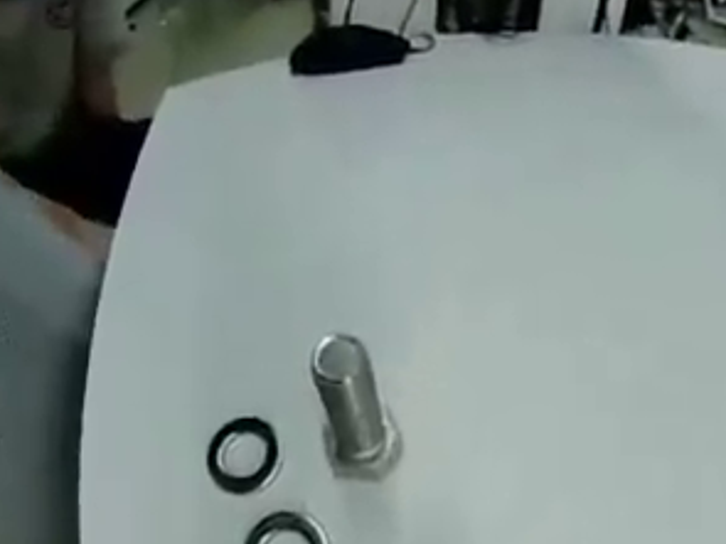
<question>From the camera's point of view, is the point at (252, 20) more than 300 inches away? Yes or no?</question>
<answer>No</answer>
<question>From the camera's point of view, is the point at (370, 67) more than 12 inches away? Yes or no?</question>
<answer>Yes</answer>
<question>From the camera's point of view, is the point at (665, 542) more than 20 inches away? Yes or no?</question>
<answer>No</answer>
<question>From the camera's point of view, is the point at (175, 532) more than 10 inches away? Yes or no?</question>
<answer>No</answer>
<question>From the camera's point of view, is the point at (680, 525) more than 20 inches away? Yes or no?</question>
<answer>No</answer>
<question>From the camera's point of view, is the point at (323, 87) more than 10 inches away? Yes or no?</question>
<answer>Yes</answer>
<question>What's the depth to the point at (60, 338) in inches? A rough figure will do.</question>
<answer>About 11 inches</answer>
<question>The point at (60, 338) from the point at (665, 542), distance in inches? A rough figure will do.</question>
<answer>About 13 inches</answer>
